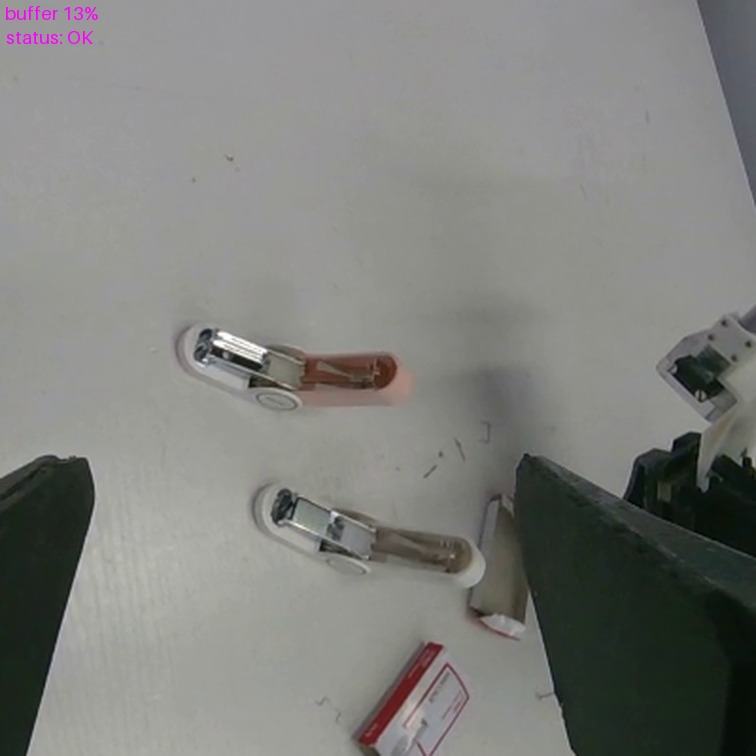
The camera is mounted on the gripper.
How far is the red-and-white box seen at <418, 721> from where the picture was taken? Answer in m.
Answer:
0.372m
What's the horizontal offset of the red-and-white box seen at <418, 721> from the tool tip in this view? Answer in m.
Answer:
0.062m to the right
